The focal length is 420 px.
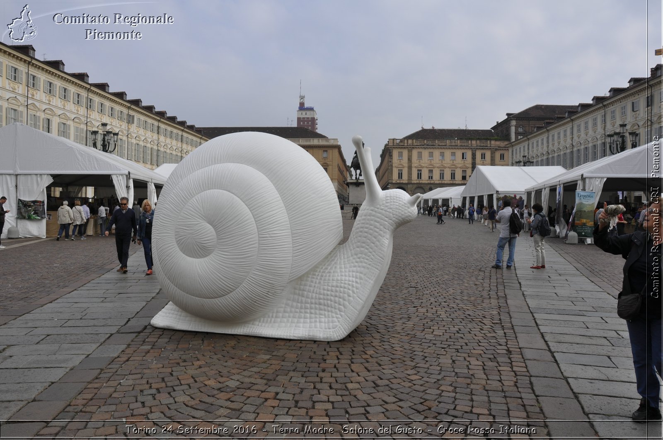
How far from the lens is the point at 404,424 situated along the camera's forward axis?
2750mm

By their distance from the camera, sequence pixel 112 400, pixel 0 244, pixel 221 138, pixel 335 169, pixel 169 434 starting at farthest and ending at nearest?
pixel 335 169
pixel 0 244
pixel 221 138
pixel 112 400
pixel 169 434

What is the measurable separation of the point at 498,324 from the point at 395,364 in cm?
200

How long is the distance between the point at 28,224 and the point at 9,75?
706 inches

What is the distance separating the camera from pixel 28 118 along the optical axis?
31344 millimetres

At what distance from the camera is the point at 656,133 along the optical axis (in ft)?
8.32

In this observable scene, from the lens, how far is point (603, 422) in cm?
280

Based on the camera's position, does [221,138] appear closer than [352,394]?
No

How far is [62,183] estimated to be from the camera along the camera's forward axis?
2236 centimetres

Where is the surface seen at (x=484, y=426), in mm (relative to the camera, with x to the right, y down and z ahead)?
(988, 1335, 2748)

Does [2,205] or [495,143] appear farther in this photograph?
[495,143]

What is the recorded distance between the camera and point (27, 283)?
24.2 ft

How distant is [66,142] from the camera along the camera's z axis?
16922 millimetres

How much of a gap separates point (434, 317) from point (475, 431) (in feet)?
9.07

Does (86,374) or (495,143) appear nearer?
(86,374)

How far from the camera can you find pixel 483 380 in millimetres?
3482

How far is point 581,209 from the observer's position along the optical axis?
15.3m

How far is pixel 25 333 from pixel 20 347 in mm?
570

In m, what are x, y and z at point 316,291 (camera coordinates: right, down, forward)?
(-0.16, 0.74, 4.37)

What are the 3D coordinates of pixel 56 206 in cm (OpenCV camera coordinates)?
(-1230, -59, 1897)

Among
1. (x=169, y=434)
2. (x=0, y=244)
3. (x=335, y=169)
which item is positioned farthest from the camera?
(x=335, y=169)

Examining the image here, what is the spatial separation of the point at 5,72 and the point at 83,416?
108ft

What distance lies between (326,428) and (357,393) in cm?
56
